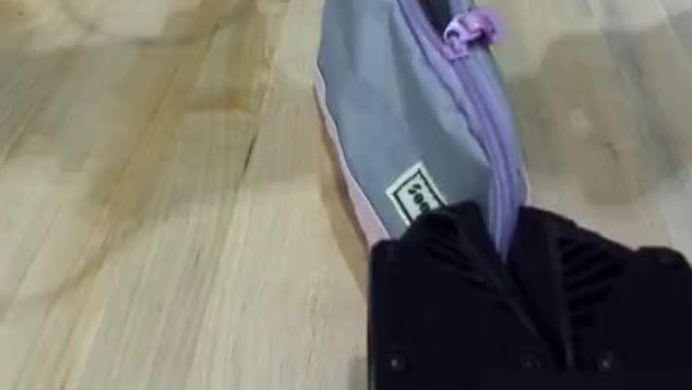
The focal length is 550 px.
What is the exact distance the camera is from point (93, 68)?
362mm

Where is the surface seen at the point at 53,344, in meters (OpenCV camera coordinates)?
(-0.129, 0.066, 0.247)

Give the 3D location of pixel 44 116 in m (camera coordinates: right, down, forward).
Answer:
(-0.183, -0.048, 0.335)

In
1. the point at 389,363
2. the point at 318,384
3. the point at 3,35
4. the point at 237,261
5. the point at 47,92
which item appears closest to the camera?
the point at 389,363

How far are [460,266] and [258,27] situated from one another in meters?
0.286

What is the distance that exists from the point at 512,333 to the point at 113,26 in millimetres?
363

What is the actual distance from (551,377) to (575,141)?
24.4 centimetres

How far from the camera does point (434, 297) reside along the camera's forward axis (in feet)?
0.475

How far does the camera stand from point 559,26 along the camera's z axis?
0.388 meters

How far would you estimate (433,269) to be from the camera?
15.5 centimetres

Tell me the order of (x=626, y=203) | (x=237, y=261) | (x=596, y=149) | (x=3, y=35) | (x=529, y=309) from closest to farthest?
(x=529, y=309) < (x=237, y=261) < (x=626, y=203) < (x=596, y=149) < (x=3, y=35)

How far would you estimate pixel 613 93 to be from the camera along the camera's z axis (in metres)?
0.345

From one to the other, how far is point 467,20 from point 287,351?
0.517 feet

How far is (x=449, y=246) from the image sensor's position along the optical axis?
166 millimetres

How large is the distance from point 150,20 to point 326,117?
182 mm

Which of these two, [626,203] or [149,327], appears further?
[626,203]

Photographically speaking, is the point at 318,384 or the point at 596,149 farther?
the point at 596,149

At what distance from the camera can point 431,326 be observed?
0.447 ft

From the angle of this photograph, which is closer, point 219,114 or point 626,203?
point 626,203

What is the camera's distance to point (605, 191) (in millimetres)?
297

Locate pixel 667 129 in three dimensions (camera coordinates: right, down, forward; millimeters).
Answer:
(195, -40, 326)

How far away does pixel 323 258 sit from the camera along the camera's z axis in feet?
0.895
